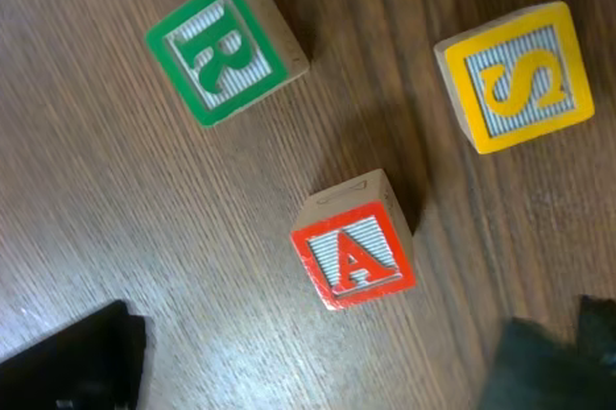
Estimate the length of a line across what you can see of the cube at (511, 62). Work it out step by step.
Actual span ~ 3.2 cm
Opposite edges: (497, 20), (538, 137)
Span in pixels = sqrt((538 - 497)**2 + (137 - 20)**2) = 124 px
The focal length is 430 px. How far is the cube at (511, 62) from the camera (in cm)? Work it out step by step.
Distance = focal length * actual span / span in pixels = 430 * 3.2 / 124 = 11.1 cm
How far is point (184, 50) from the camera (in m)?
0.115
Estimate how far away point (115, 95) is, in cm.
15.4
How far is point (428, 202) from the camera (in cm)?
15.3
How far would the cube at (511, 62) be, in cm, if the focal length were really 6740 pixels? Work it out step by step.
Distance = focal length * actual span / span in pixels = 6740 * 3.2 / 124 = 173.9 cm
